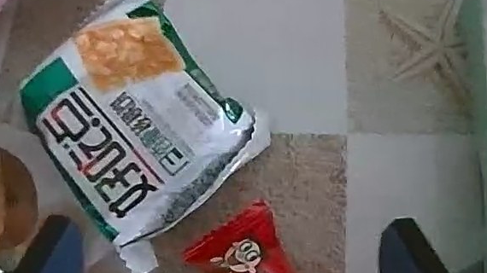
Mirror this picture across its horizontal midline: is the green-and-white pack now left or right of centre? left
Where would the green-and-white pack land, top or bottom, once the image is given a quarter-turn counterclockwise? bottom
